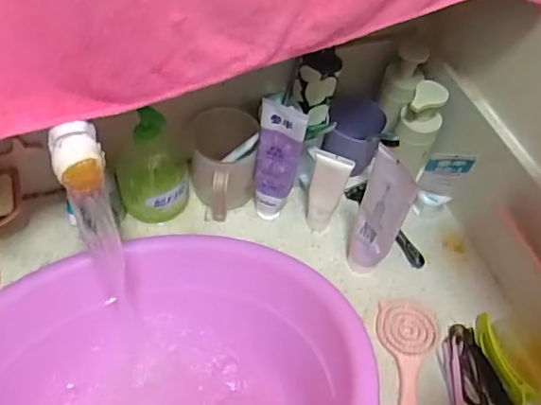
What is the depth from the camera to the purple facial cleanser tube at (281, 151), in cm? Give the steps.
Edge pixels: (279, 101), (269, 219)
Actual span across the line of sight ≈ 14.1 cm
Span in the image = √((279 − 269)² + (219 − 101)²) = 118 px
Focal length ≈ 540 px
Depth = focal length × actual span ÷ span in the image = 540 × 14.1 ÷ 118 = 64.5 cm
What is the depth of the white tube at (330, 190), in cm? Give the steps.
Edge pixels: (337, 155), (311, 229)
Actual span across the line of sight ≈ 9.4 cm
Span in the image = √((337 − 311)² + (229 − 155)²) = 78 px
Depth = focal length × actual span ÷ span in the image = 540 × 9.4 ÷ 78 = 65.1 cm
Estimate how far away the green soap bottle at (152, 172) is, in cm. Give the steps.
Edge pixels: (139, 108), (164, 222)
Actual span across the line of sight ≈ 13.9 cm
Span in the image = √((164 − 139)² + (222 − 108)²) = 117 px
Depth = focal length × actual span ÷ span in the image = 540 × 13.9 ÷ 117 = 64.2 cm
